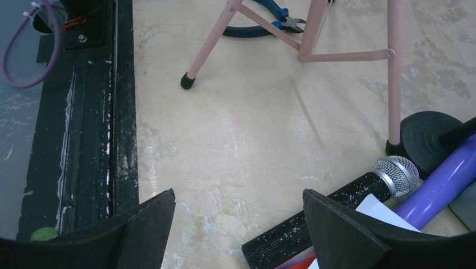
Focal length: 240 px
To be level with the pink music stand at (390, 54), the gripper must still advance 16.0 centimeters.
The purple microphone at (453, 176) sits 28.5 centimeters from the gripper's fingertips.
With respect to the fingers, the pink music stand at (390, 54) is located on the right.
